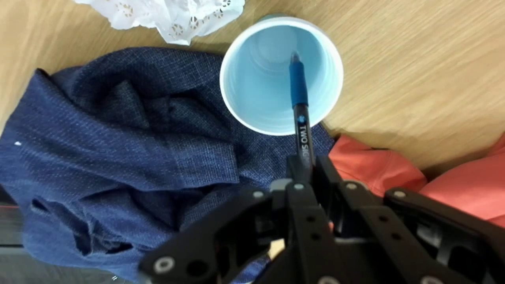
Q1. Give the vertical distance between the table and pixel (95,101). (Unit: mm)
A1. 57mm

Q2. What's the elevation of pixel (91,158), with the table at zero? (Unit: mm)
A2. 80mm

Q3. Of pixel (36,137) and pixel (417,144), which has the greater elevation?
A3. pixel (36,137)

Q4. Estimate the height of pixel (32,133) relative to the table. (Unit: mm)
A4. 72mm

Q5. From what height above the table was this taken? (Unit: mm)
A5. 339mm

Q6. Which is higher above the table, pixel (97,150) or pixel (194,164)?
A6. pixel (97,150)

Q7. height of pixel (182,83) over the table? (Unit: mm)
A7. 16mm

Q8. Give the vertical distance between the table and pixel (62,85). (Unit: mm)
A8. 47mm

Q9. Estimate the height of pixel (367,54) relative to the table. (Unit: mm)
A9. 0mm

